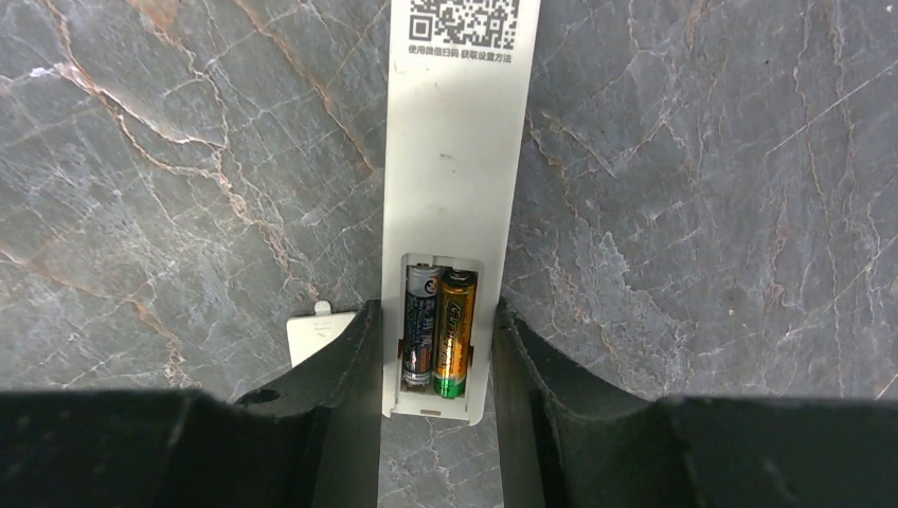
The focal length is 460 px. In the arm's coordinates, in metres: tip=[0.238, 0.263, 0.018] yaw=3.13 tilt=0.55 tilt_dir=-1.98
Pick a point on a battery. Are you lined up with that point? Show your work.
Battery: pixel (460, 280)
Going straight down, the gripper lands at: (441, 306)
Offset right in the picture: about 0.003 m
Offset up in the picture: about 0.013 m
Picture right, in the arm's axes = (cos(yaw), sin(yaw)) = (cos(3.13), sin(3.13)) = (-1.000, 0.012)
Picture up, in the arm's axes = (-sin(yaw), cos(yaw)) = (-0.012, -1.000)
Move = offset right * picture right + offset up * picture up = 0.003 * (-1.000, 0.012) + 0.013 * (-0.012, -1.000) = (-0.003, -0.013) m
Goal = tip + move = (0.238, 0.263) + (-0.003, -0.013) = (0.235, 0.250) m
Length of the move = sqrt((-0.003)^2 + (-0.013)^2) = 0.013 m
Lined up (within 0.02 m)? 0.013 < 0.02, so yes
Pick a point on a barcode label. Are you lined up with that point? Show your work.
Barcode label: pixel (476, 23)
Going straight down, the gripper lands at: (441, 306)
Offset right in the picture: about 0.006 m
Offset up in the picture: about 0.082 m
Picture right, in the arm's axes = (cos(yaw), sin(yaw)) = (cos(3.13), sin(3.13)) = (-1.000, 0.012)
Picture up, in the arm's axes = (-sin(yaw), cos(yaw)) = (-0.012, -1.000)
Move = offset right * picture right + offset up * picture up = 0.006 * (-1.000, 0.012) + 0.082 * (-0.012, -1.000) = (-0.007, -0.082) m
Goal = tip + move = (0.238, 0.263) + (-0.007, -0.082) = (0.231, 0.181) m
Length of the move = sqrt((-0.007)^2 + (-0.082)^2) = 0.082 m
Lined up (within 0.02 m)? 0.082 >= 0.02, so no
